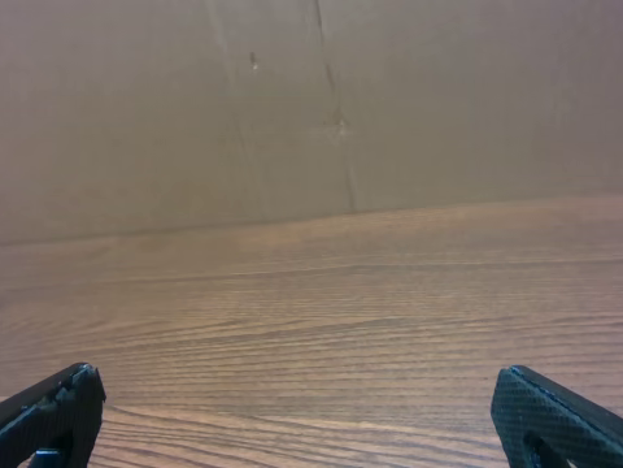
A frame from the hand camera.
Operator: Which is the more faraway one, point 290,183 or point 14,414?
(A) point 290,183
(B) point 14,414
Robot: A
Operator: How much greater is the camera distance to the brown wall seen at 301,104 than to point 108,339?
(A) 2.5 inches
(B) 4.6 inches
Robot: B
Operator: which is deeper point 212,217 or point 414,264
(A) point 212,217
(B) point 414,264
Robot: A
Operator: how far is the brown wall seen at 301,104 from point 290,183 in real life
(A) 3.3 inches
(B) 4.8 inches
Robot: B
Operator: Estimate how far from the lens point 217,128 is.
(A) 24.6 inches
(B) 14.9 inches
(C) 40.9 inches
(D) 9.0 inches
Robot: A
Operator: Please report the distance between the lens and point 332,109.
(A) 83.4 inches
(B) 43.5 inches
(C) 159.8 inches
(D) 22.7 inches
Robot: D
